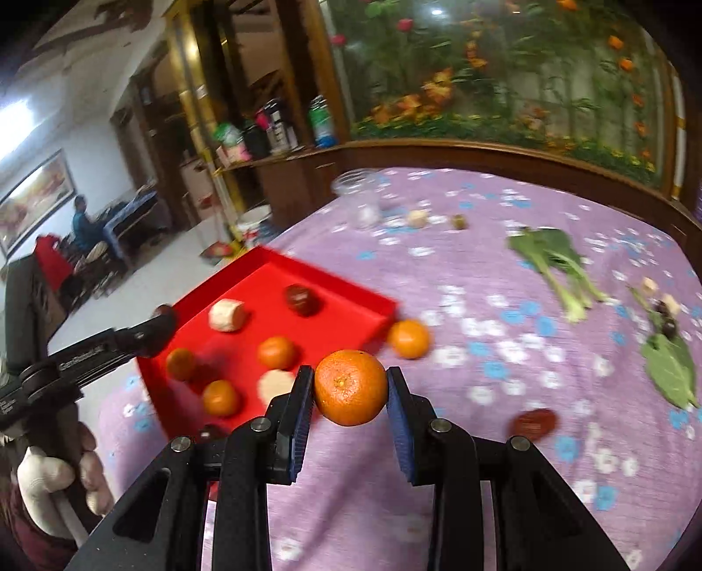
Q1. In this picture, how far from the camera is the orange at (351, 388)? Give it in mm.
A1. 102

Q2. In this picture, how far from the camera is the surface at (557, 194)? Give it in mm.
A2. 429

Q3. In this picture, how far from the camera is the surface at (177, 294)? Give it in mm.
A3. 1921

Q4. In this picture, how far from the camera is the surface at (140, 204)? Give it in mm.
A4. 2598

Q5. In this picture, how far from the camera is the surface at (469, 106)? Give it in mm.
A5. 909

Q6. In this picture, how far from the camera is the surface at (273, 84)? Give it in mm.
A6. 1419

Q7. farther from camera: the surface at (137, 195) or the surface at (420, 529)?
A7. surface at (137, 195)

